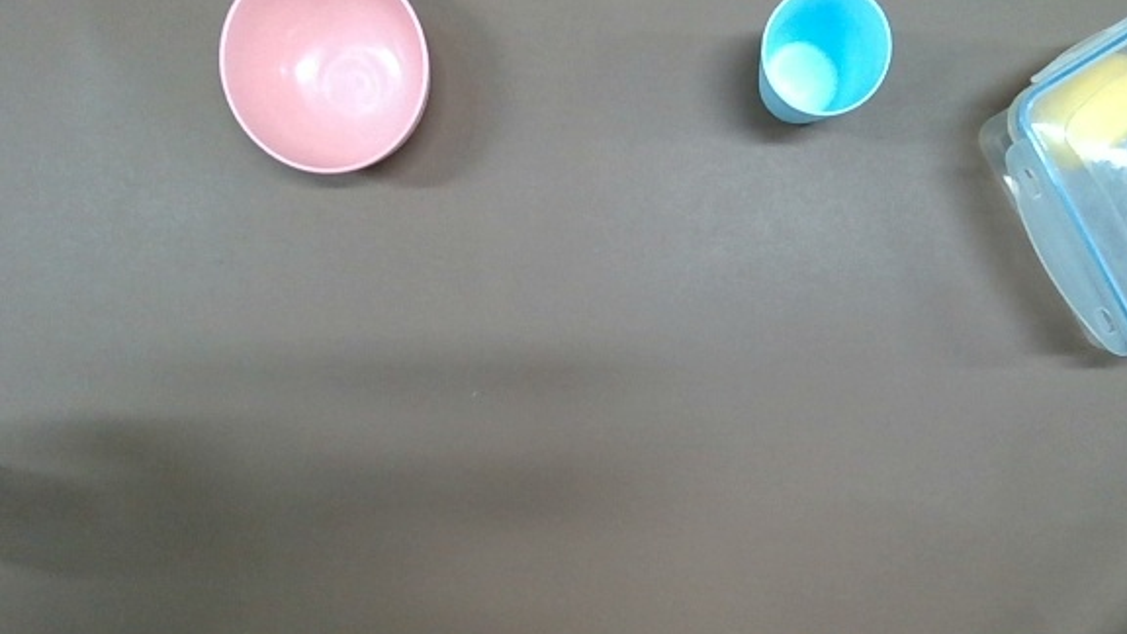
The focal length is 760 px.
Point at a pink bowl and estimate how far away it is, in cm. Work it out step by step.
Location: (323, 61)
Edges: (220, 62), (429, 62)
Span in pixels = 429 - 220 = 209 px
Real span: about 13.4 cm
Distance = focal length * real span / span in pixels = 760 * 13.4 / 209 = 48.7 cm
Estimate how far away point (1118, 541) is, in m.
0.56
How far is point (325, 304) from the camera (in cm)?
54.8
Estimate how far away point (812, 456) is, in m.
0.56
